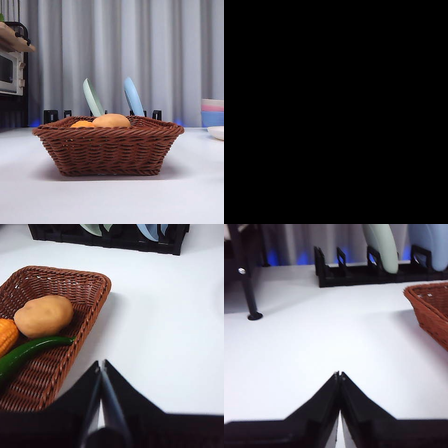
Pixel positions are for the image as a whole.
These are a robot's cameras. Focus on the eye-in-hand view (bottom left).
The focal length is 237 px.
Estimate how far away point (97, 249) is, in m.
0.609
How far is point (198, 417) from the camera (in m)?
0.057
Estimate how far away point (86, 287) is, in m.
0.430
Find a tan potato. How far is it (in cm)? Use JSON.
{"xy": [43, 315], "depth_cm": 35.5}
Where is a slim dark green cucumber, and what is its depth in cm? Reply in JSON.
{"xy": [15, 365], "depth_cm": 33.7}
